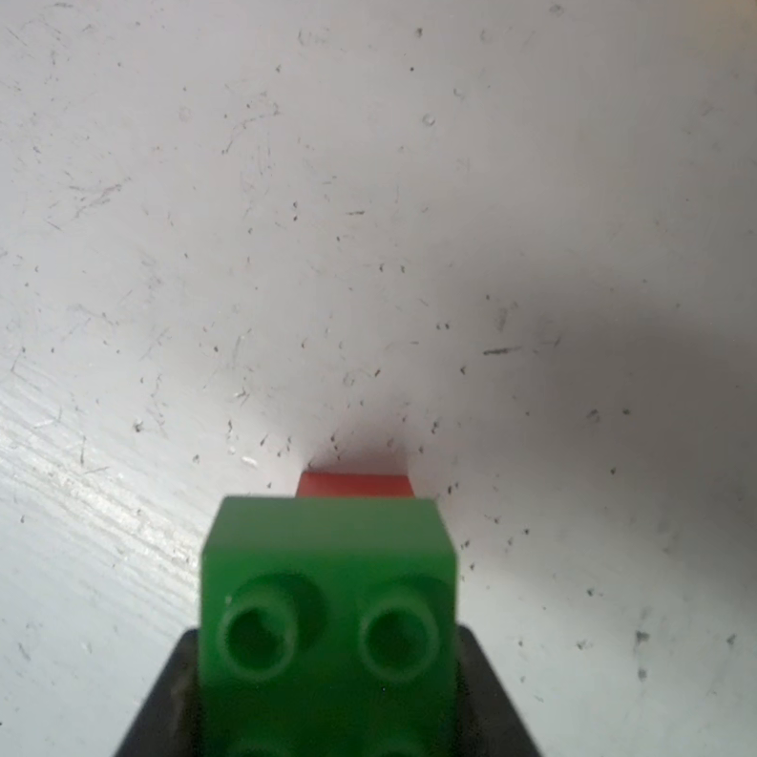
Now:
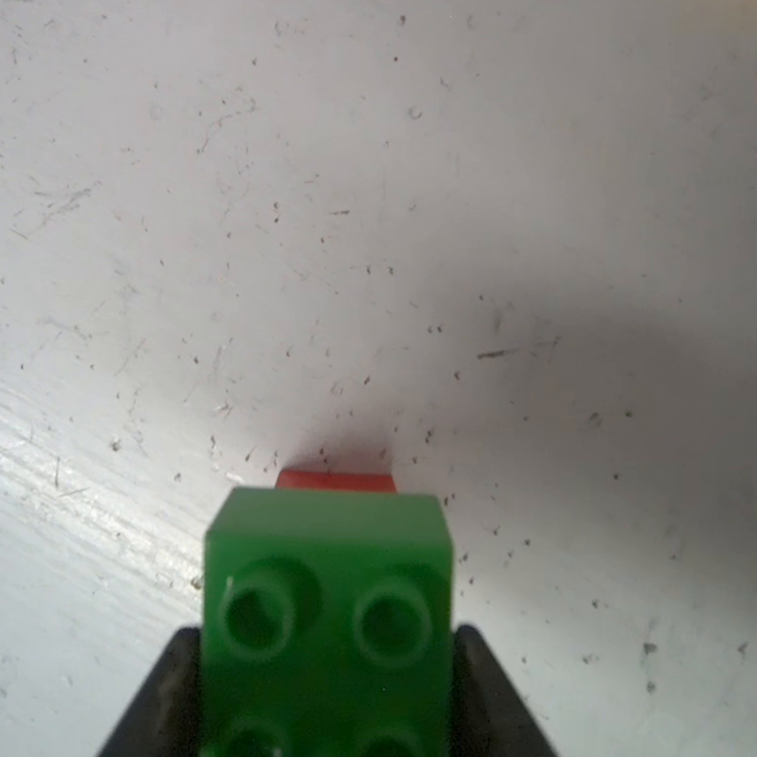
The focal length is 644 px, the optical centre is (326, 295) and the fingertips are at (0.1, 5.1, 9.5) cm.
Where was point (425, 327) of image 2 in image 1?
[433, 324]
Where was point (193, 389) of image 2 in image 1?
[212, 376]
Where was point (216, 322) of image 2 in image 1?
[235, 313]
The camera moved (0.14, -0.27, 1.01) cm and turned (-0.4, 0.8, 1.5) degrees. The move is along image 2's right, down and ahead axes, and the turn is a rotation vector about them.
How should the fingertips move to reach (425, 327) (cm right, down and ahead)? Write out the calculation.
Same point in image 1: (433, 324)
Lens distortion: small, but non-square pixels can throw off triangulation
Depth ~ 18.0 cm
Right of the camera = (x - centre x) * depth / focal length = (425 - 326) * 18.0 / 644 = 2.8 cm
Down from the camera = (y - centre y) * depth / focal length = (327 - 295) * 18.0 / 644 = 0.9 cm
Offset = (right, down, depth) - fingertips = (2.8, 0.9, 18.0) - (0.1, 5.1, 9.5) = (2.7, -4.2, 8.5) cm
Between the fingers? no
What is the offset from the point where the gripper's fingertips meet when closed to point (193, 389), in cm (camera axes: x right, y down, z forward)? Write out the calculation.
Same point in image 1: (212, 376)
Lens distortion: small
Corrected for the turn = (212, 376) rotated by (0.4, -0.8, -1.5) degrees = (205, 375)
Disparity in y = 375 - 389 = -14 px
Pixels from centre = 375 - 295 = 80 px
Depth = (focal length * move down - pixels from centre * move ahead) / disparity = (644 * (-0.27) - 80 * 1.01) / (-14) = (-173.88 - 80.8) / (-14) = -254.68 / (-14) = 18.2 cm
Right of the camera ~ -3.8 cm
Down from the camera ~ 2.5 cm
Offset = (right, down, depth) - fingertips = (-3.8, 2.5, 18.2) - (0.1, 5.1, 9.5) = (-3.9, -2.6, 8.7) cm
Between the fingers? no
